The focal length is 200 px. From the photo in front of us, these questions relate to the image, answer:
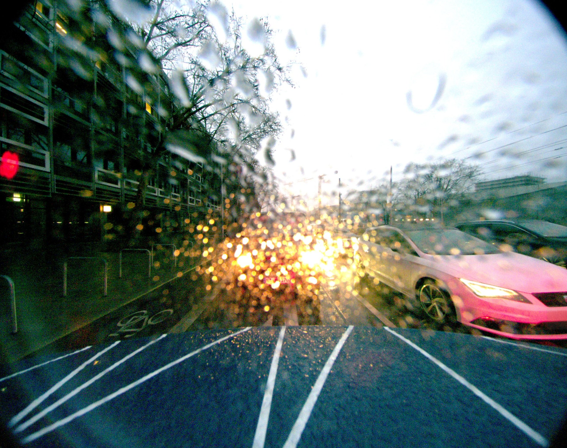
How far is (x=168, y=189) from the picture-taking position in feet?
76.9

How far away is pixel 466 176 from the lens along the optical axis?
5567cm

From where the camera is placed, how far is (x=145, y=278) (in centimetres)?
642

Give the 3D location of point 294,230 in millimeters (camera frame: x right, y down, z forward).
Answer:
(273, 110, 5454)

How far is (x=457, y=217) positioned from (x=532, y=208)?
371 inches

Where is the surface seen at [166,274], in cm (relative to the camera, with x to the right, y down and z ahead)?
(-406, 166, 684)

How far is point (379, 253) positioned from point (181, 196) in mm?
27679

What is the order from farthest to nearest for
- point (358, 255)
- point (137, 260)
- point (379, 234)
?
point (137, 260) → point (358, 255) → point (379, 234)

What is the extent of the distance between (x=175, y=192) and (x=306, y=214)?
50.0 metres

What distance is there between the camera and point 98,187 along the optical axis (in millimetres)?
14020

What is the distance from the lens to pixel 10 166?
368 inches

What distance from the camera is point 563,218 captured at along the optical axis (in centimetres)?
2905

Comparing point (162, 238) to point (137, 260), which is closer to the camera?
point (137, 260)

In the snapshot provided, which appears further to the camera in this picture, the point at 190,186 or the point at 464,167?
the point at 464,167

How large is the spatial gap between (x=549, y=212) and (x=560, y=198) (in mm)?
2323

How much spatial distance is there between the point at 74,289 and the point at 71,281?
1.11m

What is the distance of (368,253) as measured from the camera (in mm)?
4978

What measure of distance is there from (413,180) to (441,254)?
6330 cm

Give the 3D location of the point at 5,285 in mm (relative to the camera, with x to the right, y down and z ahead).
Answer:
(-7653, 1626, 5452)

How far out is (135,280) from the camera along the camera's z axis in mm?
6159

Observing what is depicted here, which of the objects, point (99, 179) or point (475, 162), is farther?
point (475, 162)

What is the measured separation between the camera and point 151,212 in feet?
76.1

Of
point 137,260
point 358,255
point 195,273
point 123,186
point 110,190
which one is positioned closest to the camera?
point 358,255
